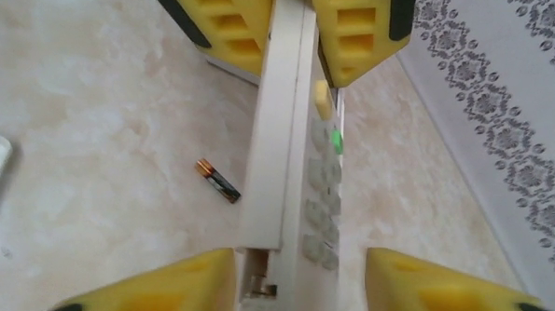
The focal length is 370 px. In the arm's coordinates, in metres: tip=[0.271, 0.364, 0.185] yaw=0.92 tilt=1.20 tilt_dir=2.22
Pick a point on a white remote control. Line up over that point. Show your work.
White remote control: at (290, 153)
Going straight down, the gripper lands at: (301, 266)
Offset right in the picture ≈ -0.018 m
Offset up in the picture ≈ 0.015 m
Picture right, in the arm's axes = (cos(yaw), sin(yaw)) = (cos(0.92), sin(0.92)) = (0.606, 0.796)
Picture up, in the arm's axes = (-sin(yaw), cos(yaw)) = (-0.796, 0.606)
Move = offset right · picture right + offset up · picture up = -0.018 · (0.606, 0.796) + 0.015 · (-0.796, 0.606) = (-0.023, -0.005) m
Goal = tip + move = (0.271, 0.364) + (-0.023, -0.005) = (0.248, 0.359) m
Distance to move = √((-0.023)² + (-0.005)²) = 0.024 m
Already lined up (within 0.02 m)? 0.024 ≥ 0.02, so no
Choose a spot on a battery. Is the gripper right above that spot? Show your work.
Battery: at (216, 181)
Going straight down, the gripper lands at: (301, 266)
Offset right in the picture ≈ 0.036 m (as if seen from straight overhead; perspective puts the point's pixel left of the landing spot)
Offset up in the picture ≈ 0.114 m
Picture right, in the arm's axes = (cos(yaw), sin(yaw)) = (cos(0.92), sin(0.92)) = (0.606, 0.796)
Picture up, in the arm's axes = (-sin(yaw), cos(yaw)) = (-0.796, 0.606)
Move = offset right · picture right + offset up · picture up = 0.036 · (0.606, 0.796) + 0.114 · (-0.796, 0.606) = (-0.069, 0.098) m
Goal = tip + move = (0.271, 0.364) + (-0.069, 0.098) = (0.202, 0.462) m
Distance to move = √((-0.069)² + 0.098²) = 0.120 m
Lined up (within 0.02 m)? 0.120 ≥ 0.02, so no
